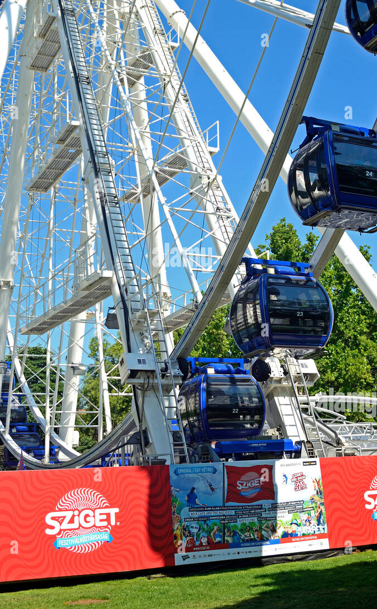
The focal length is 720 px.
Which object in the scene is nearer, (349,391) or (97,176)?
(97,176)

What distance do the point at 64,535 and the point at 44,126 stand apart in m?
16.0

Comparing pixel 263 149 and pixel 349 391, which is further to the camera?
pixel 349 391

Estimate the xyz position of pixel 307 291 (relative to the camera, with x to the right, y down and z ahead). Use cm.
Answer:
(221, -25, 1348)

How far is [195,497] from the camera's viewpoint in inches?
432

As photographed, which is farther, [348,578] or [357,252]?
[357,252]

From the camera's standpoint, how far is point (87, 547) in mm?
10158

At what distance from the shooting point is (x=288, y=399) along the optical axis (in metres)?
16.3

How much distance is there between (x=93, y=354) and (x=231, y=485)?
1847 inches

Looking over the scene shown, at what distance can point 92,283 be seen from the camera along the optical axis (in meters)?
16.7

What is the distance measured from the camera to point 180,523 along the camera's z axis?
1079cm

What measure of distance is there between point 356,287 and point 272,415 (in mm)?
22457

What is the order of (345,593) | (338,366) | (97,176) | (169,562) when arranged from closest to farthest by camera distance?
(345,593) → (169,562) → (97,176) → (338,366)

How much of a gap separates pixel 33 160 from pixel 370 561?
1637cm

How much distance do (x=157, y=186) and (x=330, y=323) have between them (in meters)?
5.89

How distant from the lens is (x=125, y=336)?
1508 centimetres

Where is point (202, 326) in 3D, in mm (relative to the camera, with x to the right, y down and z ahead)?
(292, 467, 15202)

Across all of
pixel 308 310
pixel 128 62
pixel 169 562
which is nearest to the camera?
pixel 169 562

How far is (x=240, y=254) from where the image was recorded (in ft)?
43.5

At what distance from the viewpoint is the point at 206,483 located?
11.1 meters

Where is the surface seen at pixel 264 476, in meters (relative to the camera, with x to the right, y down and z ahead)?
(1.20, 2.73, 11.58)

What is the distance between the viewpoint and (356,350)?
35744 mm

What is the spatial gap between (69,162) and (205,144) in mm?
4561
